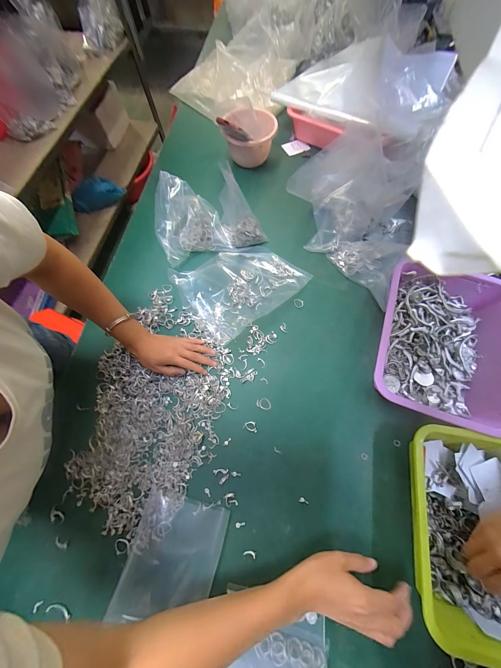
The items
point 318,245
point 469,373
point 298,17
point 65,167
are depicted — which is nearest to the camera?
point 469,373

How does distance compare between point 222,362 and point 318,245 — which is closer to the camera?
point 222,362

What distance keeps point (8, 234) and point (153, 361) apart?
27.7 centimetres

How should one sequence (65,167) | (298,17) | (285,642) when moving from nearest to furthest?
(285,642) < (298,17) < (65,167)

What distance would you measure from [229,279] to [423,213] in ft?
1.693

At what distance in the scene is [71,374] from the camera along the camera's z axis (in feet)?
1.749

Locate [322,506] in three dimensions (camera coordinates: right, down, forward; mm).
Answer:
(124, 296, 413)

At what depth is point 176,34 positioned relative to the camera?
160.3cm

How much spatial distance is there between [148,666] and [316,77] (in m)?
1.159

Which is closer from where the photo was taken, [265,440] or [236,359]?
[265,440]

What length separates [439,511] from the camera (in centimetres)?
39.3

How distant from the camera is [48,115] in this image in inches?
38.13

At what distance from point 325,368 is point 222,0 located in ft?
4.118

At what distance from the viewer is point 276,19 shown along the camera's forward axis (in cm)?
69.9

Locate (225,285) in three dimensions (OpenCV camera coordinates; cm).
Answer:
(-5.7, -11.3, 55.8)

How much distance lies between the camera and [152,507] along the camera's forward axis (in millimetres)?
405

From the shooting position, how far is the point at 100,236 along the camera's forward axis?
1.283 meters

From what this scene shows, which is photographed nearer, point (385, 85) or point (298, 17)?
point (385, 85)

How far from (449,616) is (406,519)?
10.6cm

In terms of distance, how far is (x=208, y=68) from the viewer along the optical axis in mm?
748

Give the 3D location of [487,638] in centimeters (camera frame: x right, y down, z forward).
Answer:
(30.7, 39.5, 31.2)

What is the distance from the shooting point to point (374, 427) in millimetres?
451

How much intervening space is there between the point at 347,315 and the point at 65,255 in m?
0.533
